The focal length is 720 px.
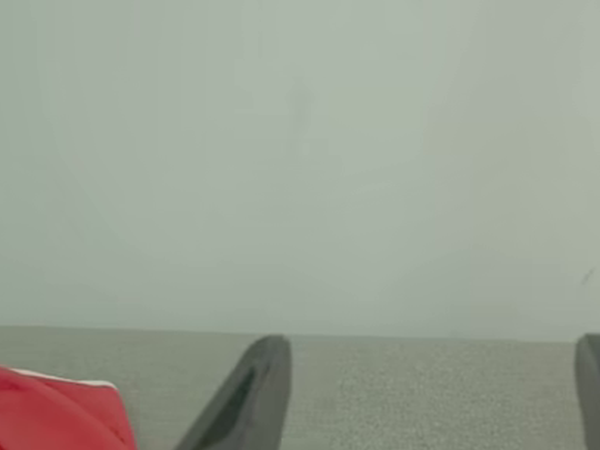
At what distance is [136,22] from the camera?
0.613 m

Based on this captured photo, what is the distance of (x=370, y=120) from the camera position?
0.615 m

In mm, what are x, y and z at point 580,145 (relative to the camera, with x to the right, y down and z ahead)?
(244, -71, 606)

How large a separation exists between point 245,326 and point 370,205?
16.1cm

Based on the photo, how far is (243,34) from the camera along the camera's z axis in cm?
60.8

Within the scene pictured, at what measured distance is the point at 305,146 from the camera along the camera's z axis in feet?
2.052

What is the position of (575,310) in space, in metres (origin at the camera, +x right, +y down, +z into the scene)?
(0.262, 0.079, 0.643)

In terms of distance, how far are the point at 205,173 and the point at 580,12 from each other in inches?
13.25

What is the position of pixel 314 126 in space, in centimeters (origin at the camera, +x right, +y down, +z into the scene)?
(1.6, -8.1, 62.1)

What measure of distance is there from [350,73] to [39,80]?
0.247 metres

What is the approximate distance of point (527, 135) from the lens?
1.993 feet

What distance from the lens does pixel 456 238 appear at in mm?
634

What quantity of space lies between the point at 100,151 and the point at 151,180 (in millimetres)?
45

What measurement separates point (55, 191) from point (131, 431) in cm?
35.0

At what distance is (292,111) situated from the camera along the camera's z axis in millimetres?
619

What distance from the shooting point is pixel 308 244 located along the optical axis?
0.646 metres

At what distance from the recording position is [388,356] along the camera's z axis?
1.491 feet

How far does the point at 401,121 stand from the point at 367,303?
6.50 inches
